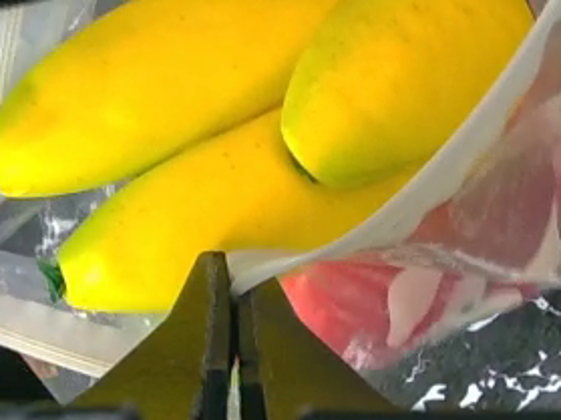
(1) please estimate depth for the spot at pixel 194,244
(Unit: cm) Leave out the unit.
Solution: 15.0
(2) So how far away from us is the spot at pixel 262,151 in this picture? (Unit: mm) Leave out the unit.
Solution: 156
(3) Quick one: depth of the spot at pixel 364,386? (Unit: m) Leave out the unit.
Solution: 0.086
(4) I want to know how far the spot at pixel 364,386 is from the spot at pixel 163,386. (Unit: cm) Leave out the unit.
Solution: 2.2
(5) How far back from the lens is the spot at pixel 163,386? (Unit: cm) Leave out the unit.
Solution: 8.5
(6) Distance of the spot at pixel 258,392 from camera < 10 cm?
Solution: yep
